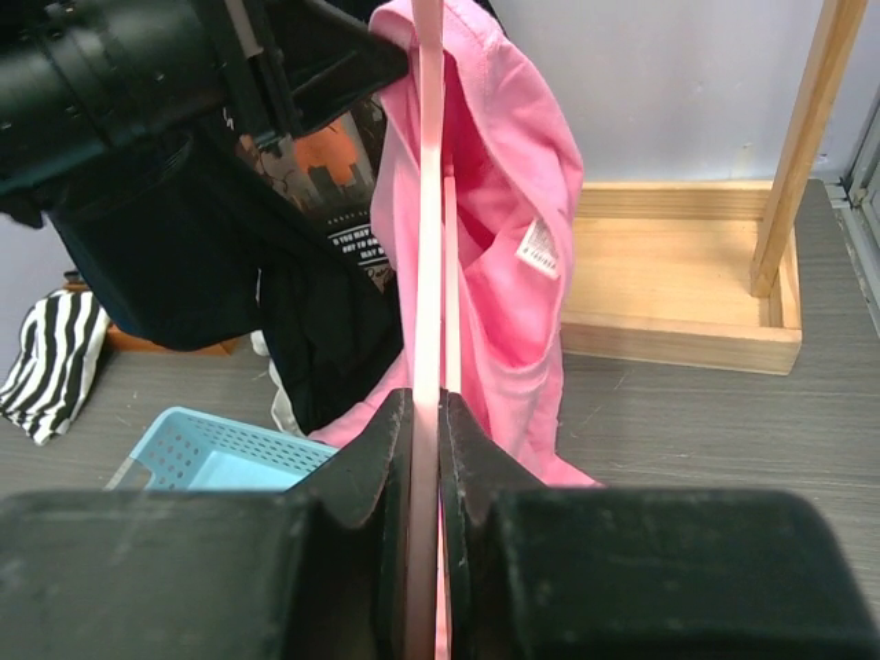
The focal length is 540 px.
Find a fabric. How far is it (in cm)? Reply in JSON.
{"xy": [44, 392], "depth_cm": 74.1}
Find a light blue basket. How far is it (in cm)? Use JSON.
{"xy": [190, 450], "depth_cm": 59.7}
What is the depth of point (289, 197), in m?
0.51
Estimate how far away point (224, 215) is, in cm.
43.1
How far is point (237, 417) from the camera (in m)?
0.65
